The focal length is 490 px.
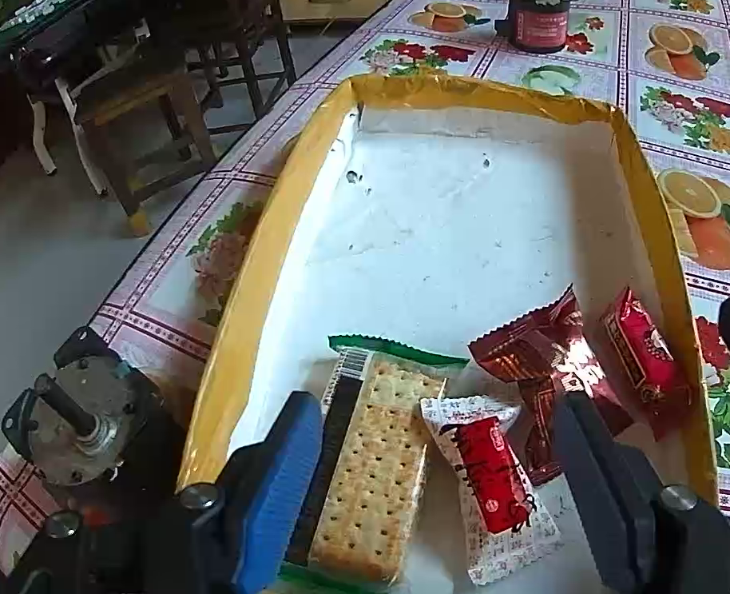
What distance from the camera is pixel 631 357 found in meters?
0.18

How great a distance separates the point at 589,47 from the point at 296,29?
218.7 cm

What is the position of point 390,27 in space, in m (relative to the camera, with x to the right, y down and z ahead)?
(0.019, -0.268, 0.439)

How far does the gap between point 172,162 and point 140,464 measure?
5.450ft

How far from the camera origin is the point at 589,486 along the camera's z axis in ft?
0.28

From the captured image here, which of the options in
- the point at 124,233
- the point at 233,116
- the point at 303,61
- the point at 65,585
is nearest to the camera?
the point at 65,585

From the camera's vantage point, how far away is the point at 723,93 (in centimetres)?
32.5

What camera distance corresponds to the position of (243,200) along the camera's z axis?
0.30 meters

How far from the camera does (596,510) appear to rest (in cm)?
7.8

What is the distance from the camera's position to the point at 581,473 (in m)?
0.09

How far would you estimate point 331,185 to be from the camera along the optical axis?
0.28 meters

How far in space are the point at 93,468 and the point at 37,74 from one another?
1463 millimetres

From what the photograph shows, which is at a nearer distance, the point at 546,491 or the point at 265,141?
the point at 546,491

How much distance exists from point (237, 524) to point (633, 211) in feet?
0.82

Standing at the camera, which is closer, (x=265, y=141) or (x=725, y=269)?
(x=725, y=269)

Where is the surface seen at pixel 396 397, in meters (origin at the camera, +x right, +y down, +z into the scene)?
(0.012, 0.039, 0.187)

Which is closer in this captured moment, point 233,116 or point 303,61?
point 233,116

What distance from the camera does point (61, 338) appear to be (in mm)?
1244

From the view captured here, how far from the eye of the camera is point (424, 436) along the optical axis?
17.6 cm

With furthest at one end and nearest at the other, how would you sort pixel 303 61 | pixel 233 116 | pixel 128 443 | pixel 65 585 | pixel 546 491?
pixel 303 61 → pixel 233 116 → pixel 546 491 → pixel 128 443 → pixel 65 585

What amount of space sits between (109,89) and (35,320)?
2.407ft

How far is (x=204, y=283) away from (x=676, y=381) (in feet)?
0.77

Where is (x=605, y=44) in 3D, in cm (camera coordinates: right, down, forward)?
(22.5, -24.6, 38.8)
